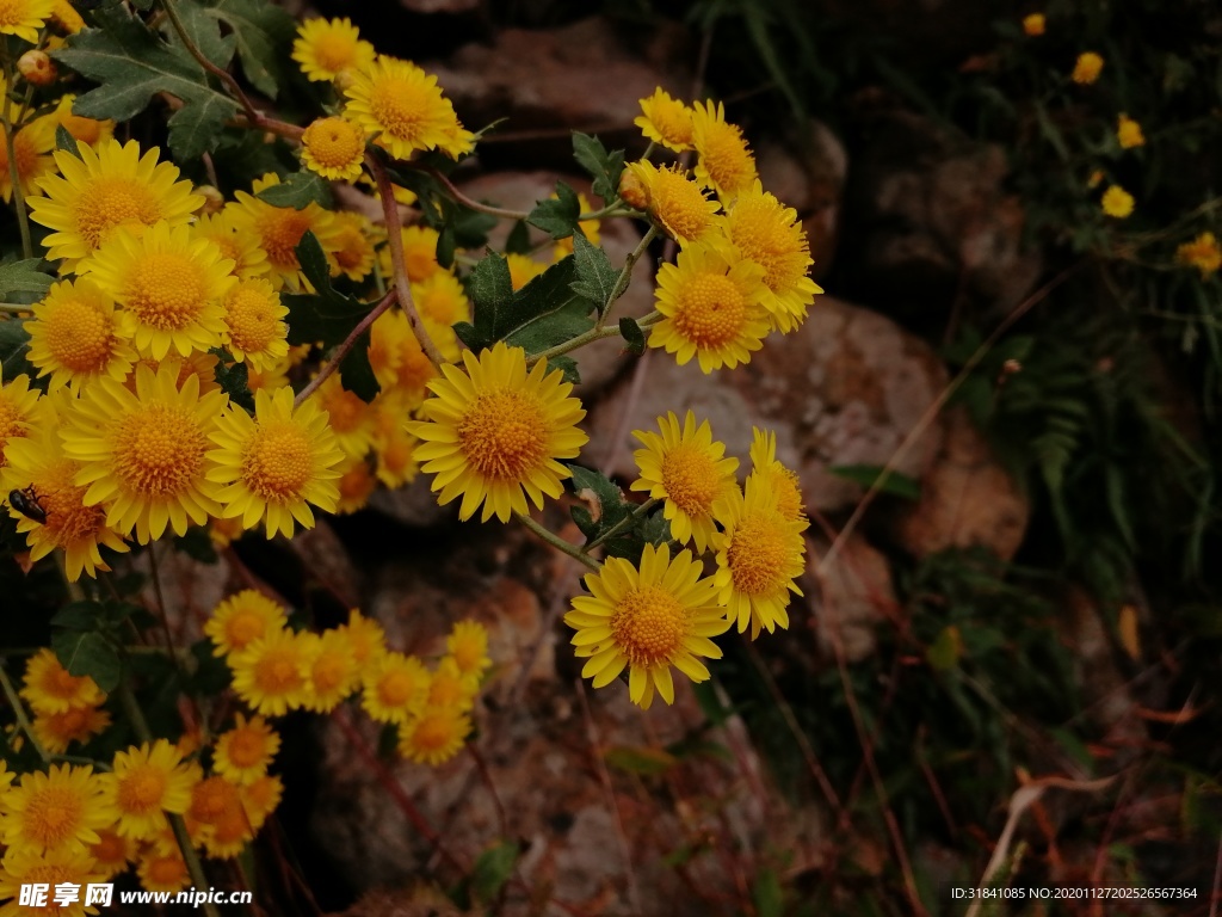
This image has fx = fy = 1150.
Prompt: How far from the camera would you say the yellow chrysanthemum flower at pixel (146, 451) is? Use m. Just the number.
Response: 0.159

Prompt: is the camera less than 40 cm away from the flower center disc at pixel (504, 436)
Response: Yes.

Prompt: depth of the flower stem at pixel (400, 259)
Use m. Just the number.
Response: 0.188

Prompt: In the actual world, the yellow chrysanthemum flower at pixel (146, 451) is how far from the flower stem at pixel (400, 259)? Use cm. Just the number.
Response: 5.2

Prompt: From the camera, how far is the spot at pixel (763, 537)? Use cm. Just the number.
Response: 17.3

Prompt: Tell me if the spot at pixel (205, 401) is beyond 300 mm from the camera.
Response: No.

